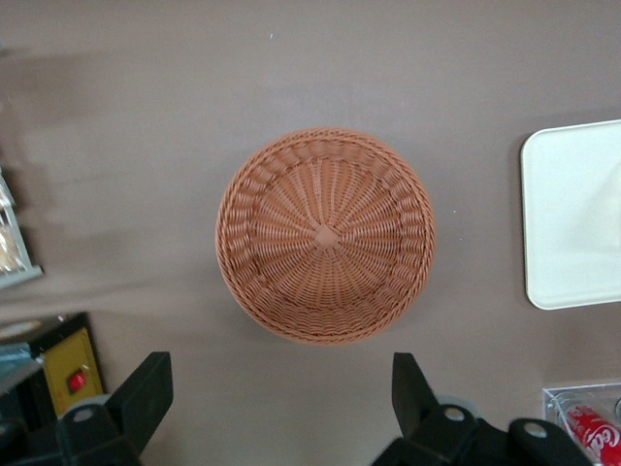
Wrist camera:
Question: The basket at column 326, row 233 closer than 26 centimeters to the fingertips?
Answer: nope

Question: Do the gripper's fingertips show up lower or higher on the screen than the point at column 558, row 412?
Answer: higher

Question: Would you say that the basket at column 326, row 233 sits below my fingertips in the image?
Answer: nope

